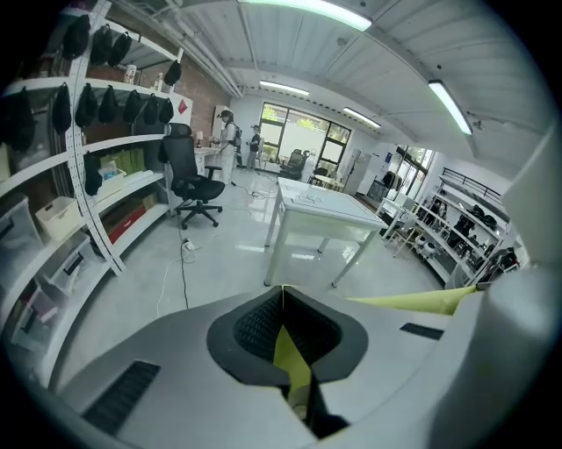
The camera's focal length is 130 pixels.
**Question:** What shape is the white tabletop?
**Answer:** The white tabletop is rectangular.

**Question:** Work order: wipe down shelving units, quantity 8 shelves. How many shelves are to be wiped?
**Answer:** The work order lists 8 shelves to be wiped.

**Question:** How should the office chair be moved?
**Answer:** Roll it slowly on its casters, keeping clear of the cable on the floor.

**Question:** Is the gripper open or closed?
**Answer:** Partly open

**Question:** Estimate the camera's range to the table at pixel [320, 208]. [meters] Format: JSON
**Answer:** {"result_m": 0.76}

